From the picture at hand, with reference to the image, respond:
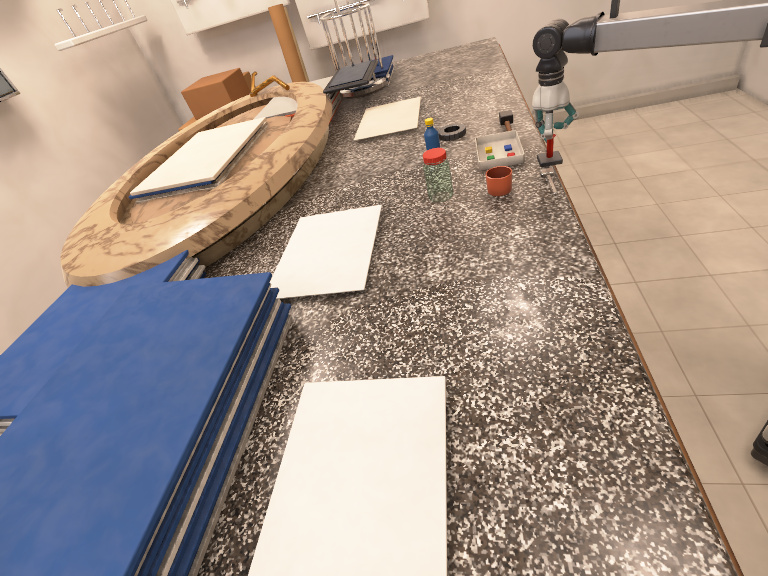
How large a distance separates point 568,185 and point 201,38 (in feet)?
9.899

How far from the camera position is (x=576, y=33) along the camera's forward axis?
87.4cm

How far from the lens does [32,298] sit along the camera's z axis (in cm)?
225.9

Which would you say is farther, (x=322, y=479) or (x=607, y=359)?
(x=607, y=359)

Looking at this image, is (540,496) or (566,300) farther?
(566,300)

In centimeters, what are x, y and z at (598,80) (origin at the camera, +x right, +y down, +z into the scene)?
(165.8, -160.4, 302.6)

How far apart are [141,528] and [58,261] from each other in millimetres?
2633

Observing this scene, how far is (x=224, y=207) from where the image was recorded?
1.106 meters

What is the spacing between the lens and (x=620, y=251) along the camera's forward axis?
1.985m

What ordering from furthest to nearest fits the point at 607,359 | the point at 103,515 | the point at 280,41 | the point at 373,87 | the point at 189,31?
the point at 189,31, the point at 280,41, the point at 373,87, the point at 607,359, the point at 103,515

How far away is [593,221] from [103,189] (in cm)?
322.6

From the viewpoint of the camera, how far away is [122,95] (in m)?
3.004

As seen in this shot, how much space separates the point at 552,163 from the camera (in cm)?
109.4

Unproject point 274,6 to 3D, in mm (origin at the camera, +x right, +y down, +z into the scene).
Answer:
(-702, -1804, 2509)

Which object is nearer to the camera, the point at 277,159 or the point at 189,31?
the point at 277,159

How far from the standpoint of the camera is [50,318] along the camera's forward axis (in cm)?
94.2

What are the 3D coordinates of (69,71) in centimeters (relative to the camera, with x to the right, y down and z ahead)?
(-209.9, -144.5, 261.3)

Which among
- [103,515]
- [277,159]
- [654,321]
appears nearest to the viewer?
[103,515]

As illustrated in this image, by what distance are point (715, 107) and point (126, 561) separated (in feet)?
12.737

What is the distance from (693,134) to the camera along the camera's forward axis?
2603 mm

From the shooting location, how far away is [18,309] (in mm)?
2185

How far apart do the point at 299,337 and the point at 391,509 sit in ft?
1.351

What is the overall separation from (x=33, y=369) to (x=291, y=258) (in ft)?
1.922
